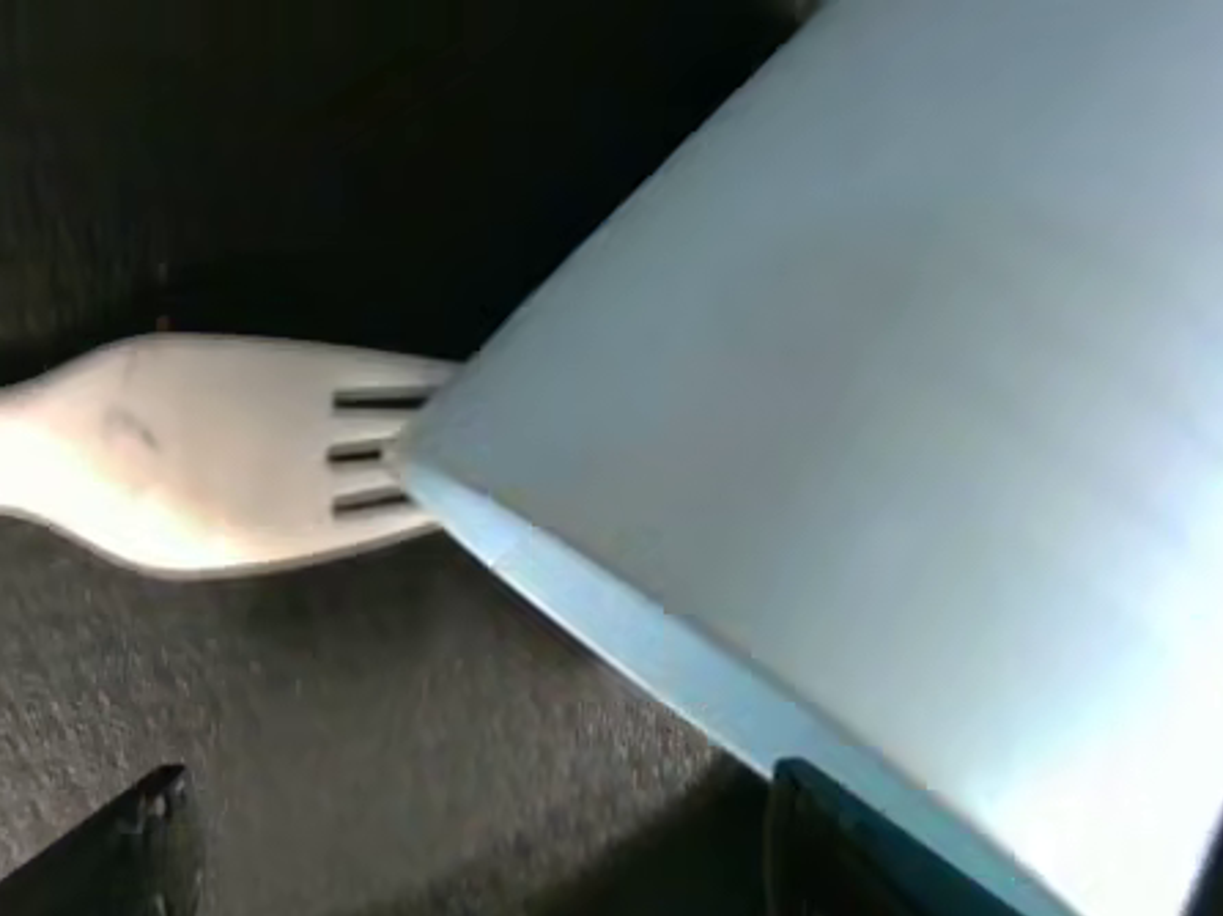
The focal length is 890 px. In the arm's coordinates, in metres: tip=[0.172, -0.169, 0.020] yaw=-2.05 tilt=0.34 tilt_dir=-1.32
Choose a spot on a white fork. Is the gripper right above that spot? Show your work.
White fork: at (23, 451)
Spot straight below the gripper: (426, 689)
Offset right in the image ~ -0.046 m
Offset up in the image ~ 0.037 m
Image right, in the arm's axes = (cos(yaw), sin(yaw)) = (cos(-2.05), sin(-2.05)) = (-0.461, -0.887)
Image up, in the arm's axes = (-sin(yaw), cos(yaw)) = (0.887, -0.461)
Move = offset right * image right + offset up * image up = -0.046 * (-0.461, -0.887) + 0.037 * (0.887, -0.461) = (0.054, 0.024) m
Target = tip + move = (0.172, -0.169) + (0.054, 0.024) = (0.226, -0.145) m
Distance to move = sqrt(0.054**2 + 0.024**2) = 0.059 m
Lined up (within 0.02 m)? 0.059 >= 0.02, so no
